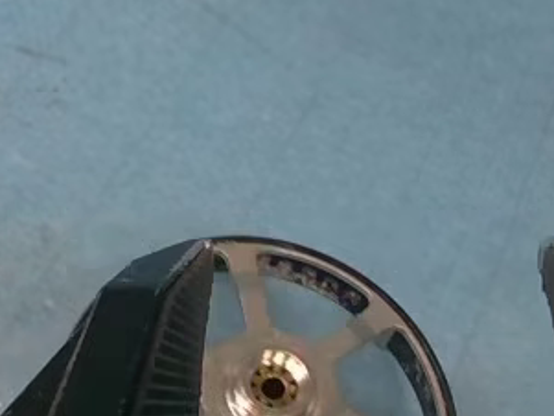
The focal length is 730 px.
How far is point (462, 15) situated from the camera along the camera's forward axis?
25.0 centimetres

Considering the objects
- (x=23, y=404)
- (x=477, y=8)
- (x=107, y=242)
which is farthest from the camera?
(x=477, y=8)

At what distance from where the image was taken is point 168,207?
0.642 feet

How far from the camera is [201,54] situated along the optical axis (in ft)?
0.735

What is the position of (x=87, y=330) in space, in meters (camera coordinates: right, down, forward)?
(-0.019, 0.013, 0.075)

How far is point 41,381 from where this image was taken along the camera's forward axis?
71 millimetres

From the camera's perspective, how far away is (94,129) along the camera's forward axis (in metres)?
0.204

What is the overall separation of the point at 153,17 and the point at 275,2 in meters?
0.041

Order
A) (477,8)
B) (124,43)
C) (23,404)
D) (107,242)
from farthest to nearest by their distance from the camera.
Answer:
(477,8) > (124,43) > (107,242) > (23,404)

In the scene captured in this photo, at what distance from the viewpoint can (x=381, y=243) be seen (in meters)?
0.201

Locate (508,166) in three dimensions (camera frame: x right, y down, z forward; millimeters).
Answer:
(72, -13, 223)

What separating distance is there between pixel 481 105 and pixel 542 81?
0.090 ft

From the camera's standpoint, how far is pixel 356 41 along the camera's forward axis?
237 mm

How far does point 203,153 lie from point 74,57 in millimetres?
50

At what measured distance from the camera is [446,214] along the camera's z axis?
211 mm

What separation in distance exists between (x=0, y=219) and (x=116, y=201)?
0.029 meters

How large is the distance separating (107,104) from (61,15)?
0.036m

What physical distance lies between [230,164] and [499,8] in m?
0.121

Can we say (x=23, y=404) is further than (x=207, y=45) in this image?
No

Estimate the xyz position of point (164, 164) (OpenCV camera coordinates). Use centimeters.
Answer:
(-3.1, -1.2, 20.2)

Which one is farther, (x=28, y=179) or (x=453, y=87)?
(x=453, y=87)

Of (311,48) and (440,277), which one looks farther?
(311,48)

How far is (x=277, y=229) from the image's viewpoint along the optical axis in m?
0.195
